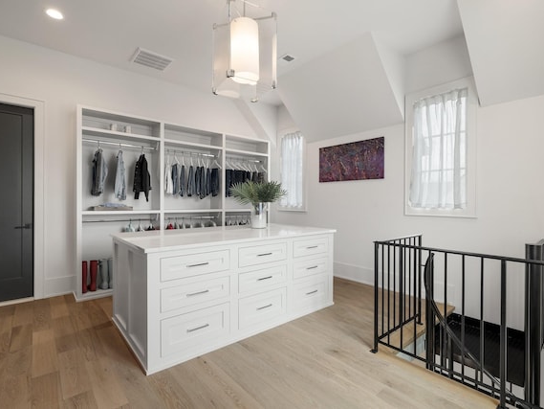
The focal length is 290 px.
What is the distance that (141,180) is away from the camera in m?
3.92

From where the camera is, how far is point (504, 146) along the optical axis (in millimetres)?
2857

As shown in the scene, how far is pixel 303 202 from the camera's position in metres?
5.08

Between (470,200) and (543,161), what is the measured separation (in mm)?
689

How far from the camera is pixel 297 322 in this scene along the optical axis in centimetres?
271

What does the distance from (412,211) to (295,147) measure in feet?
7.85

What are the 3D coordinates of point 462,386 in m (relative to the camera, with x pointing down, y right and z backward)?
(1.17, 1.22, -1.81)

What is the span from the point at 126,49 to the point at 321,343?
12.7ft

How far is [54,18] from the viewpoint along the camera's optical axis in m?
2.92

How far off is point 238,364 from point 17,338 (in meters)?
1.91

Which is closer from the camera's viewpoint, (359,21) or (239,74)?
(239,74)

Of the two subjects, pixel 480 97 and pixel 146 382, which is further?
pixel 480 97

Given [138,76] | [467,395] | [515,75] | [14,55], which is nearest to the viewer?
[467,395]

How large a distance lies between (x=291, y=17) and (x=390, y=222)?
2.72 meters

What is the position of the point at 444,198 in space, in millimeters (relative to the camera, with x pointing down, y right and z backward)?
(-67, 2017, -3306)

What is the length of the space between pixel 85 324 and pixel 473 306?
13.0 feet

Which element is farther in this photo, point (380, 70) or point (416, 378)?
point (380, 70)

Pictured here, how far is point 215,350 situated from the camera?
221 centimetres

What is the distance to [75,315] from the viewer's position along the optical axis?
2.91 meters

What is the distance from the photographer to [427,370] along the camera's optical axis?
6.51 ft

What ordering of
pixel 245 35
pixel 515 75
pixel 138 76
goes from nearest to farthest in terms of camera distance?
pixel 245 35 < pixel 515 75 < pixel 138 76

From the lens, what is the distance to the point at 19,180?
131 inches

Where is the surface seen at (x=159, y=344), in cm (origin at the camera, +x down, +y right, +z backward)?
(95, -76, -197)
